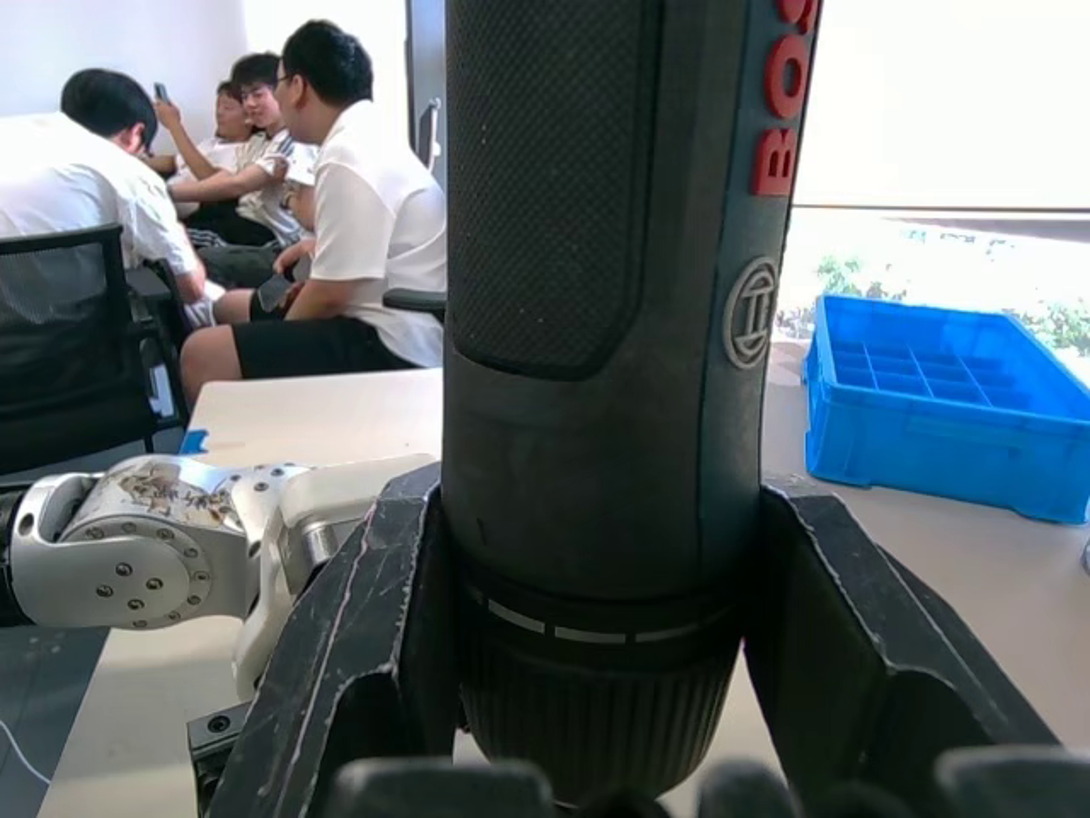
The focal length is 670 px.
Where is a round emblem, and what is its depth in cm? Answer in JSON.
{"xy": [751, 302], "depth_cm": 6.3}
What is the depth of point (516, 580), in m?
0.072
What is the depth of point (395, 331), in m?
1.361
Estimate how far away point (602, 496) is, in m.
0.066
